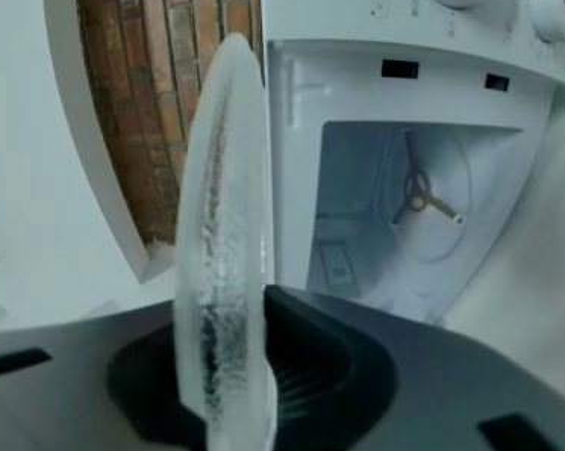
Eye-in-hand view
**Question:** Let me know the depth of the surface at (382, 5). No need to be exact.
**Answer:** 6 centimeters

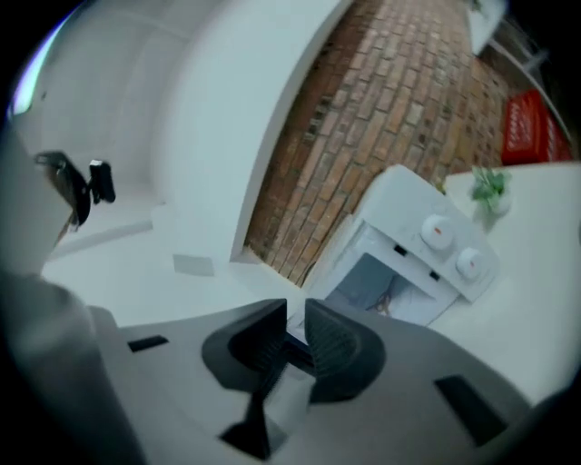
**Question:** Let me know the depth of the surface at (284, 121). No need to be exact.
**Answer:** 49 centimeters

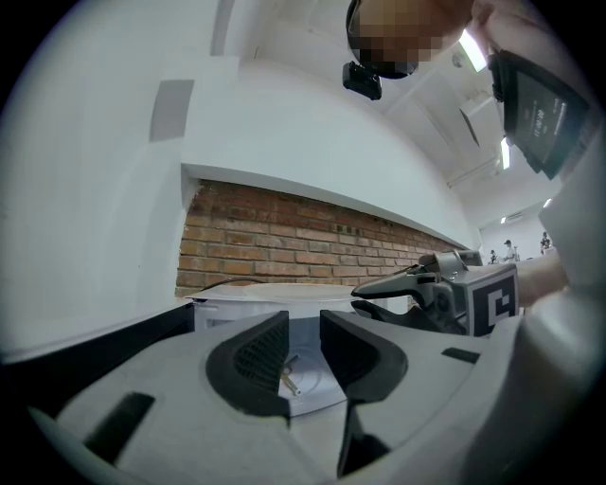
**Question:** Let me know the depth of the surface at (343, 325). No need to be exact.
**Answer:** 8 centimeters

